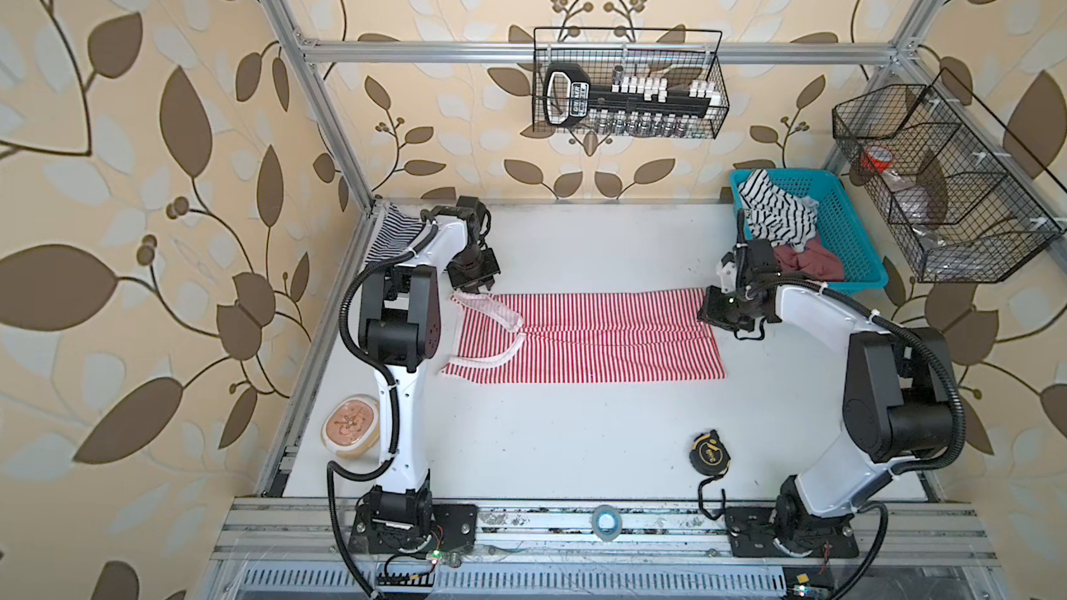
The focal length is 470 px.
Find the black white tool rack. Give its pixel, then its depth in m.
(626, 104), 0.857 m
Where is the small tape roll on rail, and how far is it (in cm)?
(607, 522), 76.5 cm
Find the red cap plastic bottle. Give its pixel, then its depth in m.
(906, 191), 0.715 m
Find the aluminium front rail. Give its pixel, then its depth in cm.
(247, 530), 76.8 cm
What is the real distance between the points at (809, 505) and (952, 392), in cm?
29.9
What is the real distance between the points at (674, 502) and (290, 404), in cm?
76.4
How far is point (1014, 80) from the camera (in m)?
0.725
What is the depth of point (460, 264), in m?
0.890
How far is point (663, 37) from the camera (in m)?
0.922
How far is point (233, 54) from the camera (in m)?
0.792
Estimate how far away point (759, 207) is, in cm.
113.7
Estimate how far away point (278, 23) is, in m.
0.874
